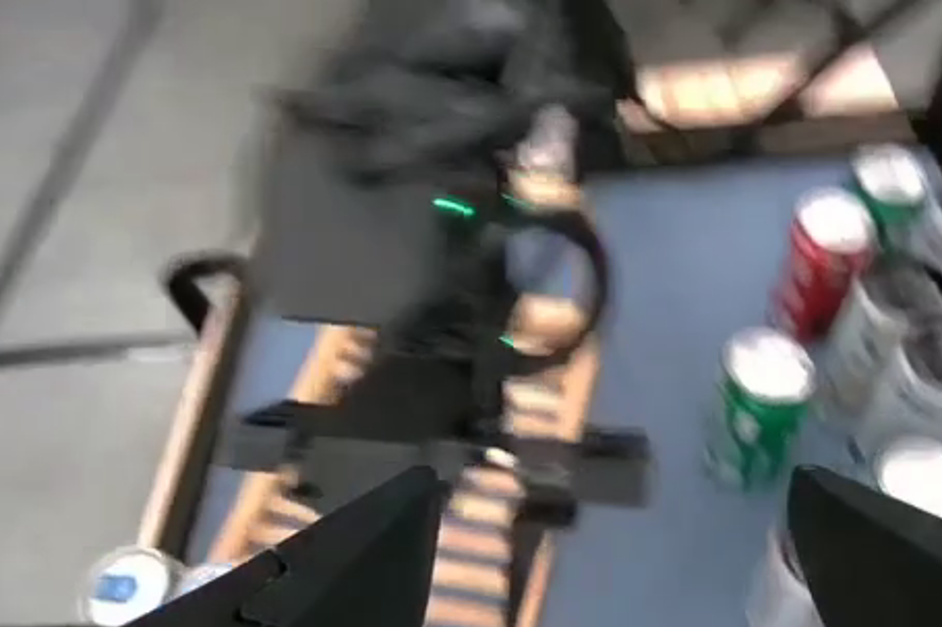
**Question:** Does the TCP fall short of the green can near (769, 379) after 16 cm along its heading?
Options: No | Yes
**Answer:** Yes

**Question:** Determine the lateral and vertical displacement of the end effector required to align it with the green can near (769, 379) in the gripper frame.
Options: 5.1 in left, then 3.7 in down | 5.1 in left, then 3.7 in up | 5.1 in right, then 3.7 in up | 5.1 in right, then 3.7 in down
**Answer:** 5.1 in right, then 3.7 in down

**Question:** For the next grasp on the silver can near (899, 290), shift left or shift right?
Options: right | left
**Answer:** right

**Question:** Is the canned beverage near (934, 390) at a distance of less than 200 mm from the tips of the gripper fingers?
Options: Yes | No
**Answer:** No

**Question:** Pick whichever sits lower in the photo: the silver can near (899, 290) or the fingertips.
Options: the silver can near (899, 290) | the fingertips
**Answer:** the fingertips

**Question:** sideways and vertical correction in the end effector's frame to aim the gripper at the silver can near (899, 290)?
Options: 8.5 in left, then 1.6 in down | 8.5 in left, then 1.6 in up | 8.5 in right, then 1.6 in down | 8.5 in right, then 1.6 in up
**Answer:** 8.5 in right, then 1.6 in down

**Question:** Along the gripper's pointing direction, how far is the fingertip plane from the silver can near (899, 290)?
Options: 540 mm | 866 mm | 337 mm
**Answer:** 337 mm

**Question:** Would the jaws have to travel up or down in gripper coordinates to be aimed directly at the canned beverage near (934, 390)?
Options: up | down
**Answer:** down

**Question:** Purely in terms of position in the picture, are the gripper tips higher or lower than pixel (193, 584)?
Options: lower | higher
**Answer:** higher

